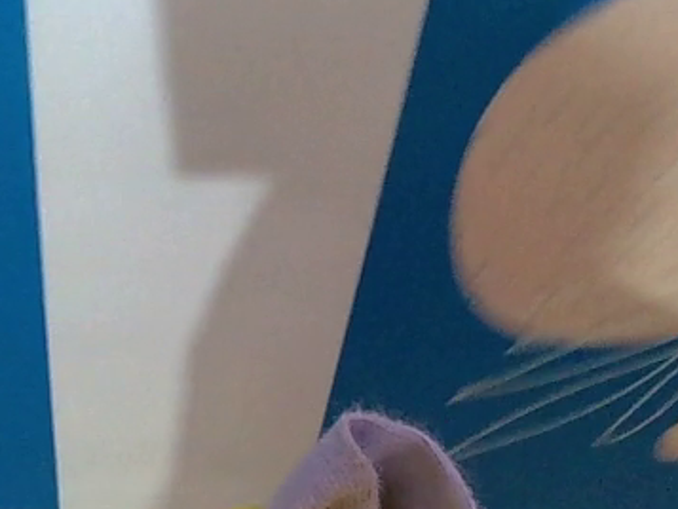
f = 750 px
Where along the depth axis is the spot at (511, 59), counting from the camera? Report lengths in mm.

252 millimeters.

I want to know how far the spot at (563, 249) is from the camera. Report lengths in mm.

302 millimeters.

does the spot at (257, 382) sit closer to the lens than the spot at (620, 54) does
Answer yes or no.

No.

